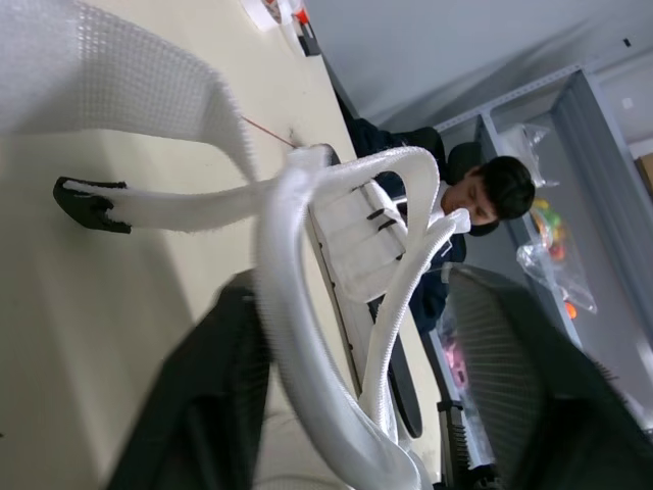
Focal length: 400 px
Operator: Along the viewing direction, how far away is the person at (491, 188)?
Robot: Somewhere near 43.9in.
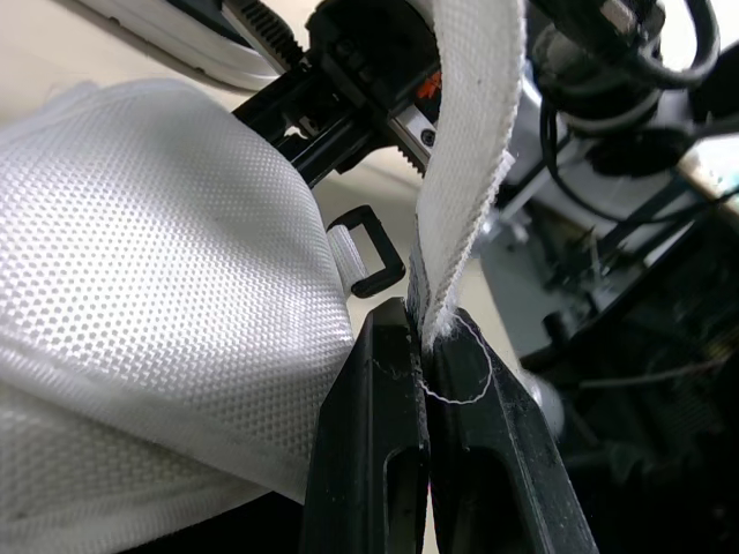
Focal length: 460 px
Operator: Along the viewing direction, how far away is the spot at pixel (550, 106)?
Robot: Somewhere near 10.6in.
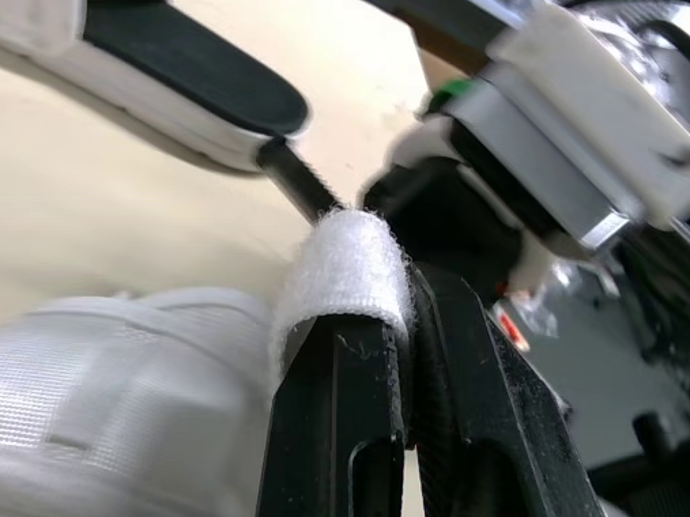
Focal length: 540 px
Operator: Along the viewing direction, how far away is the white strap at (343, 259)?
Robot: Somewhere near 3.1in.
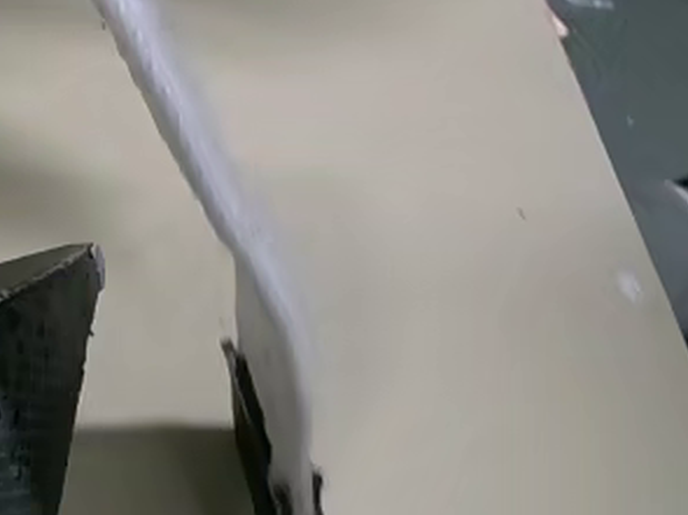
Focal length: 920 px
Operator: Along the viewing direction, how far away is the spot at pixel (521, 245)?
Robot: Somewhere near 6.3in.
